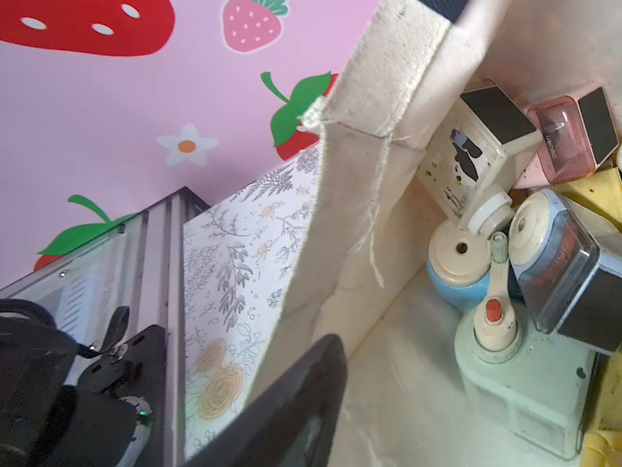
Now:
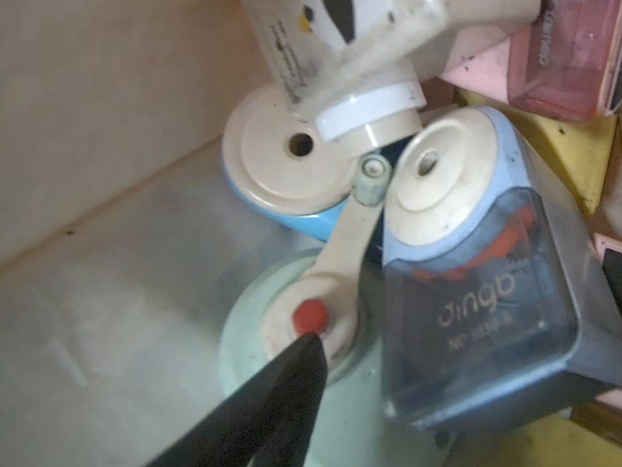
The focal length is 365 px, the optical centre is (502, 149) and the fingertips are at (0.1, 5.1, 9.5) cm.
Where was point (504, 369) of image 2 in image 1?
[577, 283]
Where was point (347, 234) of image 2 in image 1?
[496, 279]
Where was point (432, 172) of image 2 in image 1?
[524, 227]
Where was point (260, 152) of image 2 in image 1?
[445, 255]
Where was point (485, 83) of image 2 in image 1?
[535, 180]
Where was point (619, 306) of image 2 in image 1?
out of view
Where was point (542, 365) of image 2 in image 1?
[590, 272]
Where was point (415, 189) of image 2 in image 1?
[519, 237]
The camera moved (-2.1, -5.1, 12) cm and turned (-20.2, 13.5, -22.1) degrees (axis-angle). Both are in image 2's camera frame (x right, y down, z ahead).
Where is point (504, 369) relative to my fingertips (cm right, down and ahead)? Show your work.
Match in image 1: (577, 283)
Lens distortion: small
Without the rotation = (577, 283) rotated by (20.2, -13.5, 22.1) degrees = (461, 151)
Parallax in y = 151 - 369 = -218 px
Pixels from centre = 151 - 149 = 2 px
Depth = (focal length * move down - pixels from centre * move ahead) / parallax = (365 * (-5.1) - 2 * 12) / (-218) = (-1861.5 - 24) / (-218) = -1885.5 / (-218) = 8.6 cm
Right of the camera ~ 0.0 cm
Down from the camera ~ 4.9 cm
From the fingertips = (right, down, depth) - fingertips = (0.0, 4.9, 8.6) - (0.1, 5.1, 9.5) = (-0.1, -0.2, -0.9) cm
Would the fingertips close on that exact spot? yes
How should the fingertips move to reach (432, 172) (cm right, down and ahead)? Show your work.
Match in image 1: (524, 227)
Lens distortion: small, but non-square pixels can throw off triangulation
Depth ~ 11.5 cm
Right of the camera = (x - centre x) * depth / focal length = (432 - 502) * 11.5 / 365 = -2.2 cm
Down from the camera = (y - centre y) * depth / focal length = (172 - 149) * 11.5 / 365 = 0.7 cm
From the fingertips = (right, down, depth) - fingertips = (-2.2, 0.7, 11.5) - (0.1, 5.1, 9.5) = (-2.3, -4.4, 2.0) cm
Would the fingertips close on that exact spot? no
